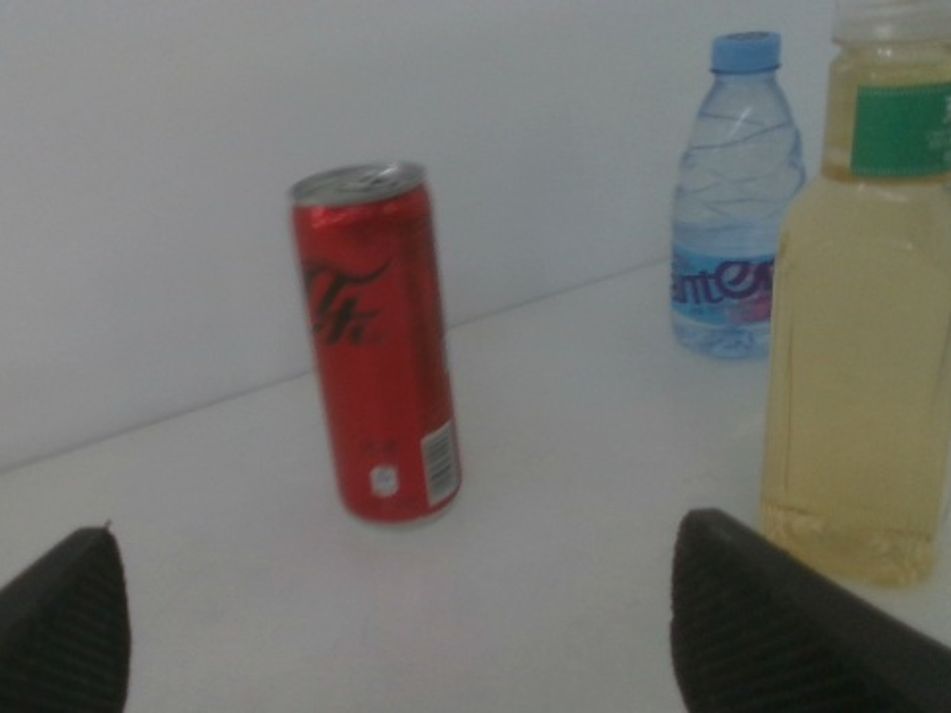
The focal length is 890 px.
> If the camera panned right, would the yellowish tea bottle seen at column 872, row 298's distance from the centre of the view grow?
no
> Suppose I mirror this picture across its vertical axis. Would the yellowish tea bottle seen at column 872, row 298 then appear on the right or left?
left
